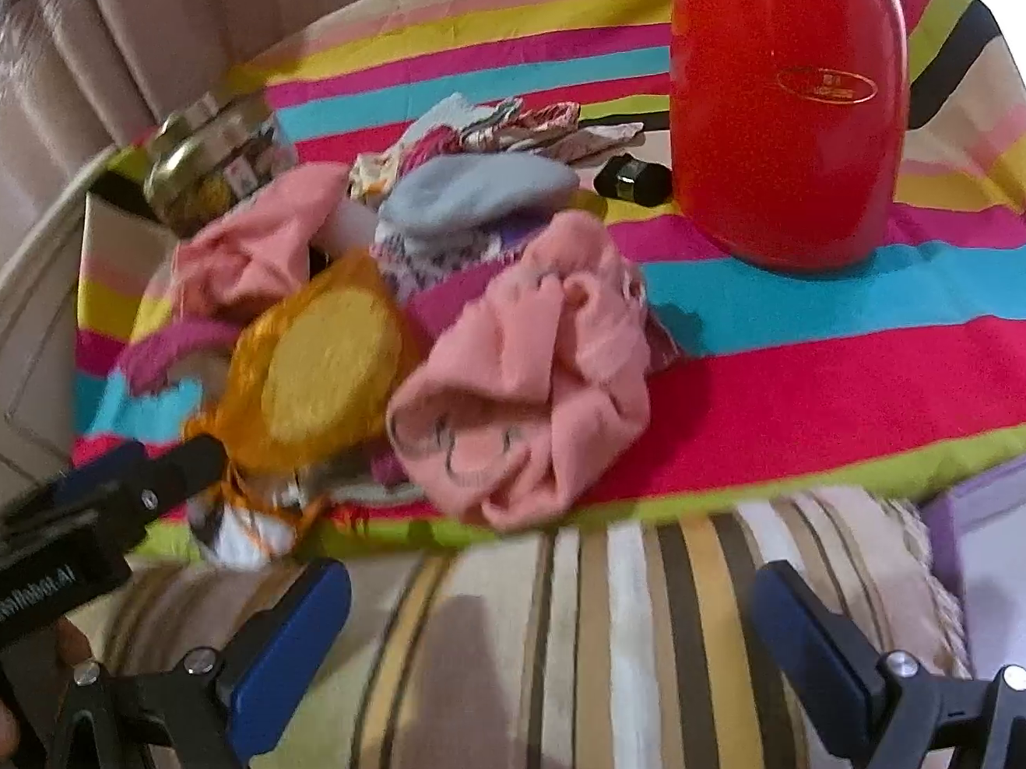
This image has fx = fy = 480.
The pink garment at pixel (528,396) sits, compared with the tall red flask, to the left in the photo.
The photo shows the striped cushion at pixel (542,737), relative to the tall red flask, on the left.
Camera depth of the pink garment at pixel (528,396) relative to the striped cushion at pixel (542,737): farther.
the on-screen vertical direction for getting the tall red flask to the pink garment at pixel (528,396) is down
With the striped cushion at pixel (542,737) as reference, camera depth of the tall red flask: farther.
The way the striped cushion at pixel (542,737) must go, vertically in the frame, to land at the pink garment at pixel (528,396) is up.
